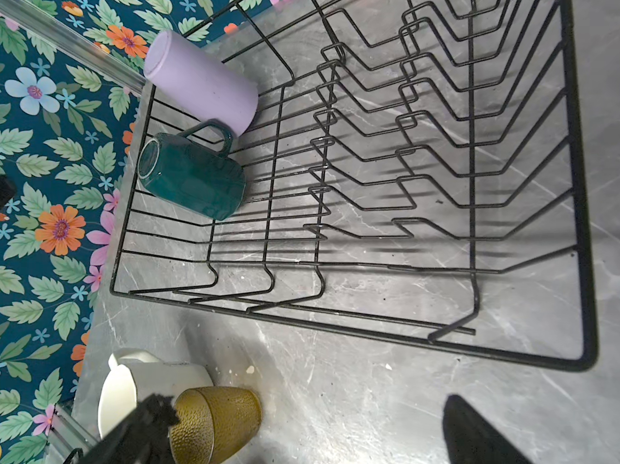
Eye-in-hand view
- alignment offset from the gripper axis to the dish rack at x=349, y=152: right by 0.057 m, up by 0.011 m
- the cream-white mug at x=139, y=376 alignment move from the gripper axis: left by 0.171 m, down by 0.194 m
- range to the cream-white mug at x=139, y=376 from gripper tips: 0.312 m
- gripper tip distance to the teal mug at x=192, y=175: 0.317 m
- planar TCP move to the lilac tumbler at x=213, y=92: left by 0.105 m, up by 0.061 m
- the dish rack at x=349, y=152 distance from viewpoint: 0.334 m
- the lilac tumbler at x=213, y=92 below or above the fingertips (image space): above
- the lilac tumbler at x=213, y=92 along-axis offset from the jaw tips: 0.366 m
